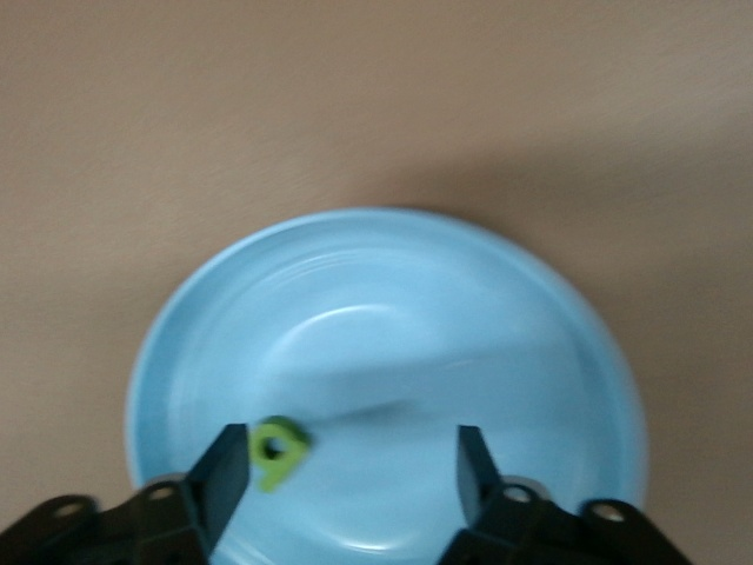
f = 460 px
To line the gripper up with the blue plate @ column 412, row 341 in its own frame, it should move 2.3 cm right and 3.8 cm up.
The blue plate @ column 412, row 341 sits 5.2 cm from the gripper's fingertips.
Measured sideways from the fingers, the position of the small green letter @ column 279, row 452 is 3.4 cm left.
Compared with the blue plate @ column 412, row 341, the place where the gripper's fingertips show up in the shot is lower.
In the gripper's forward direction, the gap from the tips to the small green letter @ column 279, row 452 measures 3.3 cm.
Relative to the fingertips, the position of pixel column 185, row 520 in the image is lower.
